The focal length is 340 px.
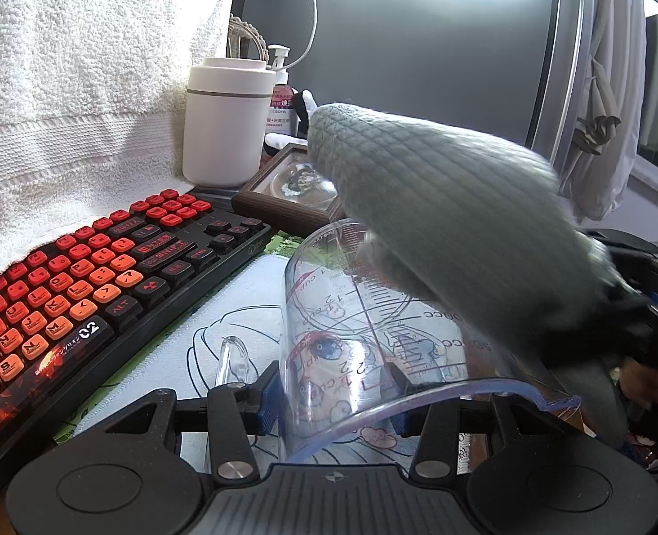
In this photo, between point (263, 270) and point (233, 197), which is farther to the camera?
point (233, 197)

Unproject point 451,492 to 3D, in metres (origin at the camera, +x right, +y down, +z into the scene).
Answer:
(0.023, 0.042, 0.050)

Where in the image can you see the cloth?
(448, 214)

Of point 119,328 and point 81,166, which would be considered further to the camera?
point 81,166

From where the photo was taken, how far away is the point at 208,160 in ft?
1.049

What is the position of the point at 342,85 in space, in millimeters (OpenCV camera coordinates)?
(19, -286, 468)

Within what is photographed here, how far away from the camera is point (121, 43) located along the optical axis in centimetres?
20.3

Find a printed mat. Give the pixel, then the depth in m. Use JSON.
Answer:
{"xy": [228, 322], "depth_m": 0.195}

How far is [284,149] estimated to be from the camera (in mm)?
375

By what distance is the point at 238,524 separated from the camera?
0.042 meters

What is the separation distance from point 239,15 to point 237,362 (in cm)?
57.4

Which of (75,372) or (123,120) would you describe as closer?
(75,372)

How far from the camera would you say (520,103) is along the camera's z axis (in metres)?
0.371

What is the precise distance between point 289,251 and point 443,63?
0.355 meters

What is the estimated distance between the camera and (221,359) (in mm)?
169

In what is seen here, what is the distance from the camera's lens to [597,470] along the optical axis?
0.143ft

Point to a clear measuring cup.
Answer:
[358,322]

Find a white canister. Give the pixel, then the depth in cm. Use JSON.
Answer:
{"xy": [228, 124], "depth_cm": 30.2}

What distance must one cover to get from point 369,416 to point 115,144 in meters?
0.312

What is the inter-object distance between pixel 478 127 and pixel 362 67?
194mm

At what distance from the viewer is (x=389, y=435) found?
13.9cm
